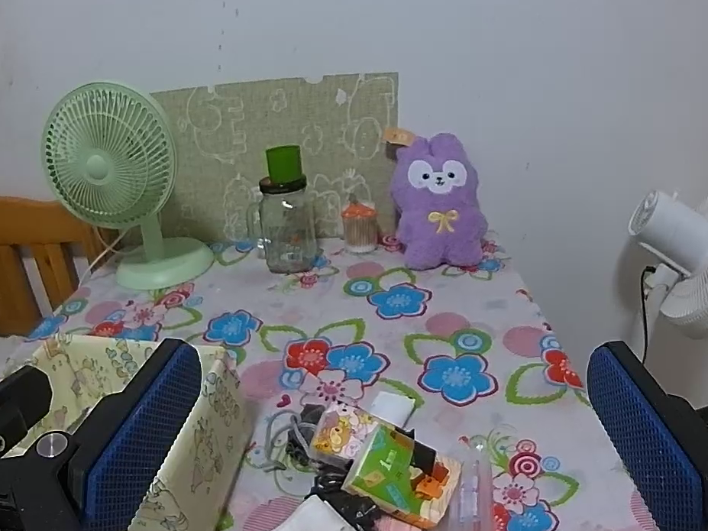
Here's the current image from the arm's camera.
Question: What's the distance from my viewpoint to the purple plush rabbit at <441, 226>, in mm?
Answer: 685

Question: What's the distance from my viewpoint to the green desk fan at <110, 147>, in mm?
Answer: 541

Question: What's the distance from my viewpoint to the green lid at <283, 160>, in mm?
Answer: 658

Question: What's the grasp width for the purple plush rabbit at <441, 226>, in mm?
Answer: 119

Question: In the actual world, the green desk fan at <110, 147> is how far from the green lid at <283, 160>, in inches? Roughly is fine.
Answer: 10

